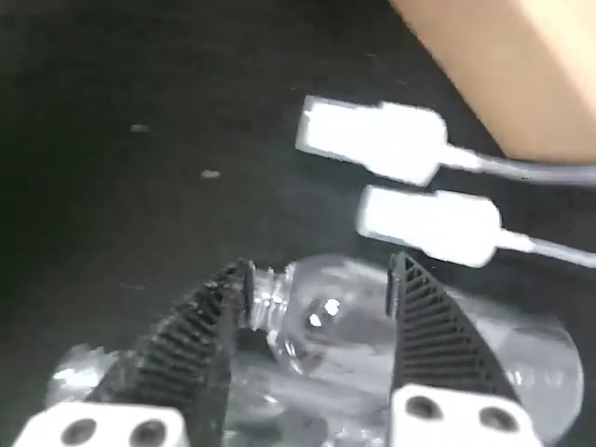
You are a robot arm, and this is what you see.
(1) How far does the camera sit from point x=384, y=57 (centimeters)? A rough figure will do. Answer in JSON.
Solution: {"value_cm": 14}
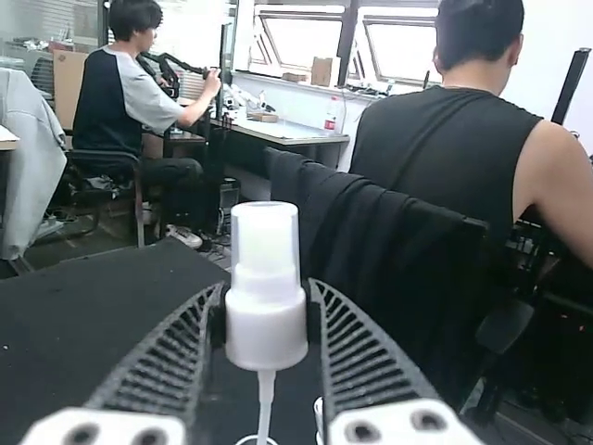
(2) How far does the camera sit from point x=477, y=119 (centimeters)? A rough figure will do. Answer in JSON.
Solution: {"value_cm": 67}
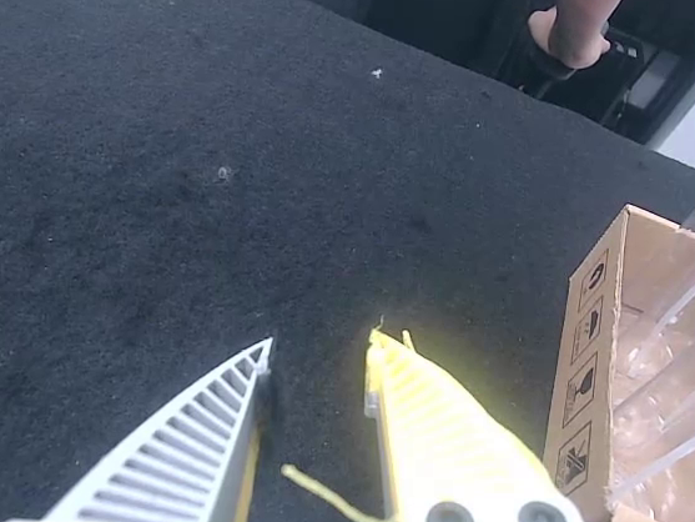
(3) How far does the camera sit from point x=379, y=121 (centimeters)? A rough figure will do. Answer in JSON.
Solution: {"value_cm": 37}
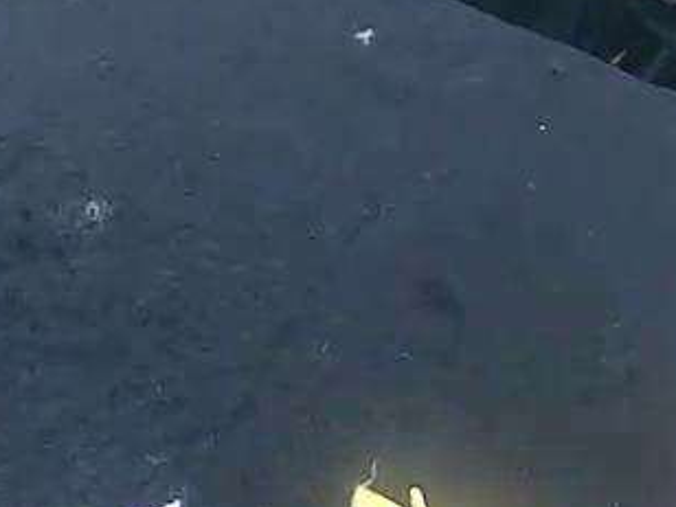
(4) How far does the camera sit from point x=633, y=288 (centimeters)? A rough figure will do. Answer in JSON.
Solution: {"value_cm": 34}
